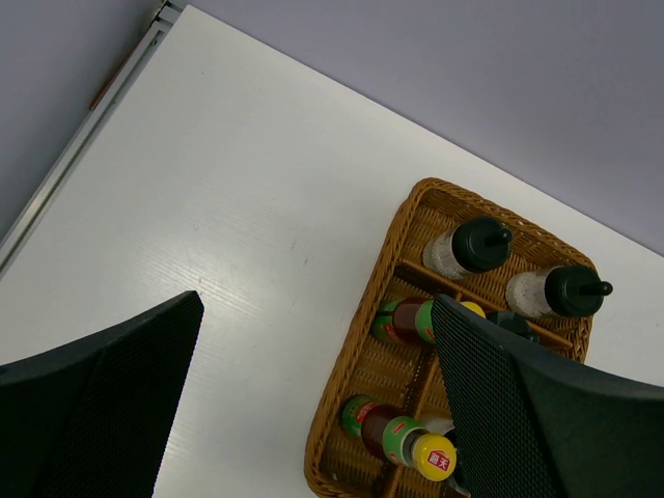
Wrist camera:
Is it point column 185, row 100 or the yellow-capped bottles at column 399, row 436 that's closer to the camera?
The yellow-capped bottles at column 399, row 436
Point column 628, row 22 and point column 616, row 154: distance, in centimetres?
19.0 centimetres
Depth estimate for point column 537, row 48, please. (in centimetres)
42.4 centimetres
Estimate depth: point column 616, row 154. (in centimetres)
51.2 centimetres
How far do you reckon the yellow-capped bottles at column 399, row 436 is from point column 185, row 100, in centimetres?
47.1 centimetres
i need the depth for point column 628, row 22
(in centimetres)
36.9 centimetres
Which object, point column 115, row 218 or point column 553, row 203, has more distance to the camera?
Point column 553, row 203
